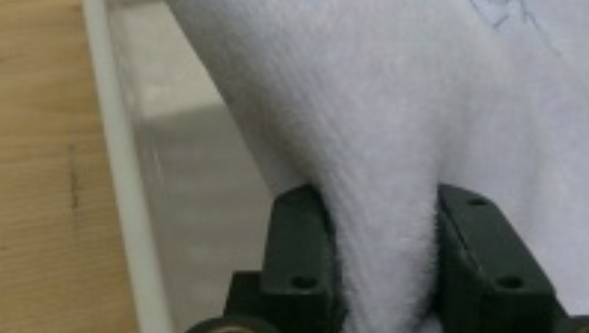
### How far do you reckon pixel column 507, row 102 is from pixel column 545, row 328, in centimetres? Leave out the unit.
6.6

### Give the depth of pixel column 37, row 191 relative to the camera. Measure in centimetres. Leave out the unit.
22.9

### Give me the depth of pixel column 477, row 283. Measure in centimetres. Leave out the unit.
7.6

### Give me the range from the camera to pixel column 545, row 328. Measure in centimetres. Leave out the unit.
7.3

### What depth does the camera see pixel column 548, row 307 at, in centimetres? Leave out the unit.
7.3

